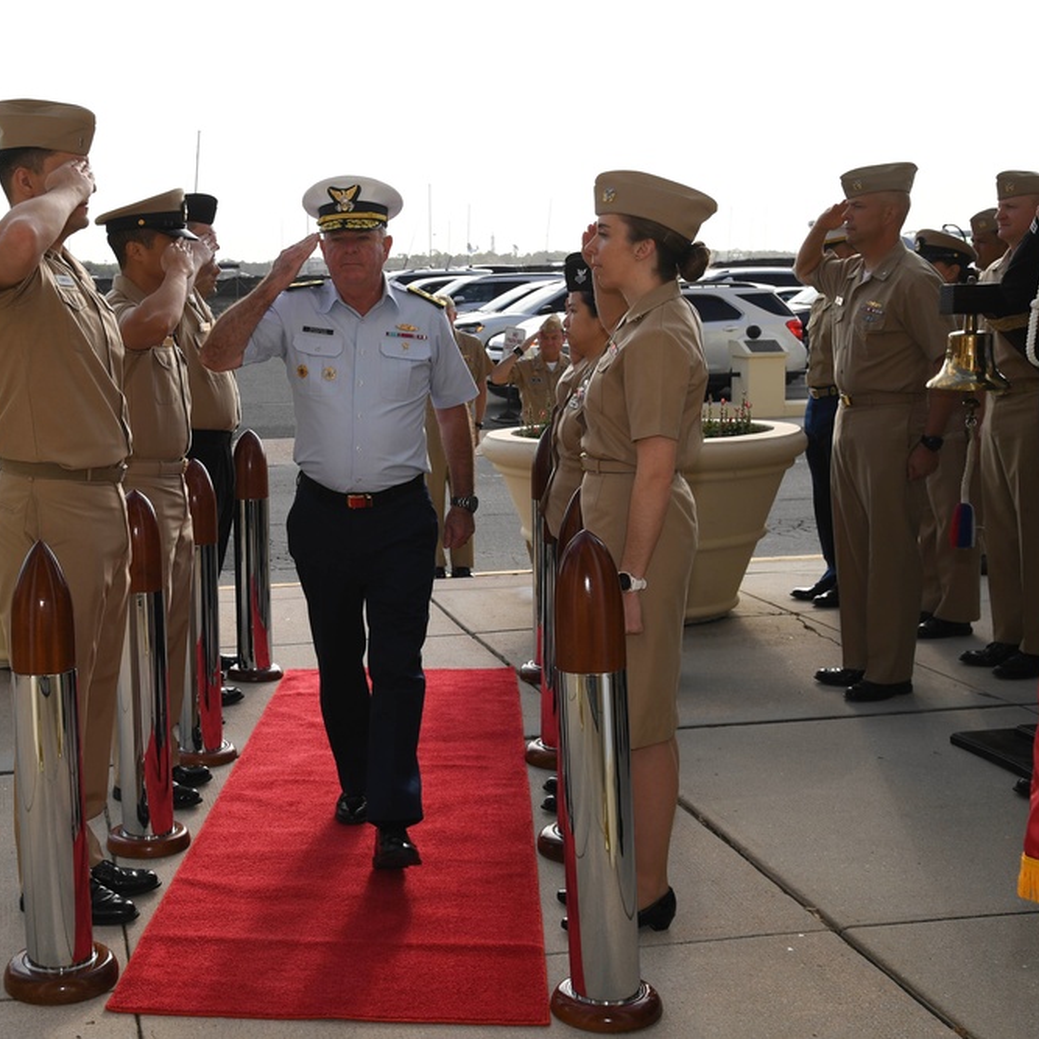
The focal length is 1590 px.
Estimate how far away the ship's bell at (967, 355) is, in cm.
598.8
